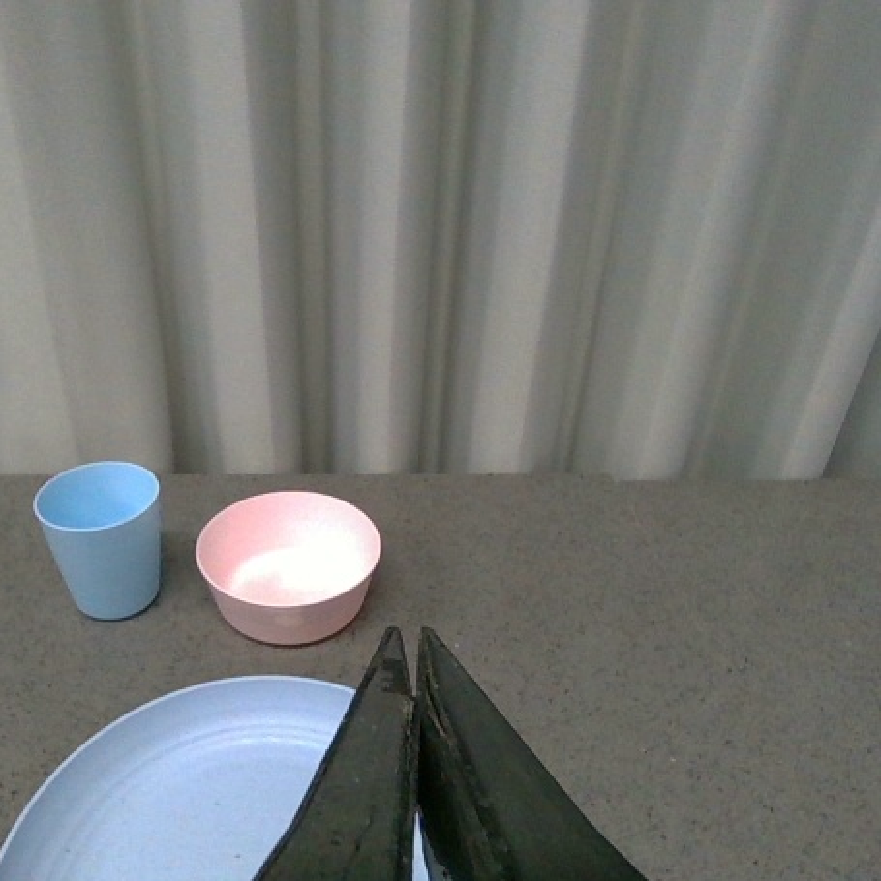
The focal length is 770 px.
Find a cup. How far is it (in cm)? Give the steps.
Position in the image: (121, 576)
Opposite edges: (96, 463), (96, 618)
Size in the image = 618 - 463 = 155 px
Real size: about 10.3 cm
Depth = focal length * real size / size in the image = 770 * 10.3 / 155 = 51.2 cm
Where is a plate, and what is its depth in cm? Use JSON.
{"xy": [163, 814], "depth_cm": 37.3}
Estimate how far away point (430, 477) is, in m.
0.67
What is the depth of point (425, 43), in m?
0.51
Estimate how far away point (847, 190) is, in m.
0.55
